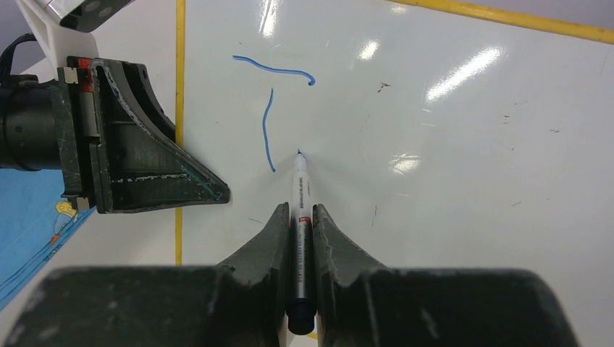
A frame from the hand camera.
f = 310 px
Quick one: point 546,221 nearer the lens than point 108,39?
Answer:
Yes.
depth from camera for point 422,107
Answer:
~0.169 meters.
Tell me the distance between the camera and point 263,176.
Answer:
~0.225 meters.
From point 422,107, how far is point 347,62?
Answer:
~0.048 meters.
is point 347,62 closer than 0.1 meters to the camera
Answer:
No.
